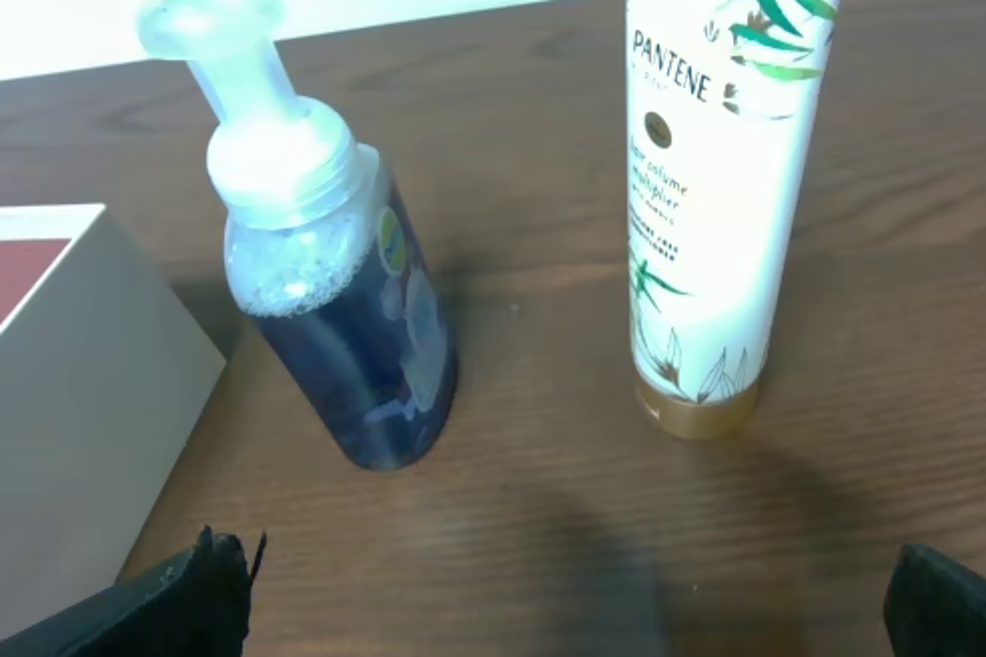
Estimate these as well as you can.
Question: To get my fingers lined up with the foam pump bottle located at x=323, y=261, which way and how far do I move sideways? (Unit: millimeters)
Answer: Roughly 71 mm left for the foam pump bottle located at x=323, y=261.

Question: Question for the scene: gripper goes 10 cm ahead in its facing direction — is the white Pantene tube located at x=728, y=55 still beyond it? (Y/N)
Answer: N

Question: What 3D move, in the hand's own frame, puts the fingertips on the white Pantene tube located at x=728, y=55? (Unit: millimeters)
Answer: The hand-frame displacement from the fingertips to the white Pantene tube located at x=728, y=55 is 34 mm right, 72 mm up and 80 mm forward.

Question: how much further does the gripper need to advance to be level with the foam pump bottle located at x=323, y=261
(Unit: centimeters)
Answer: That'd be 11.1 cm.

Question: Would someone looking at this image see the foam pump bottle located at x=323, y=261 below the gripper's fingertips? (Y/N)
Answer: N.

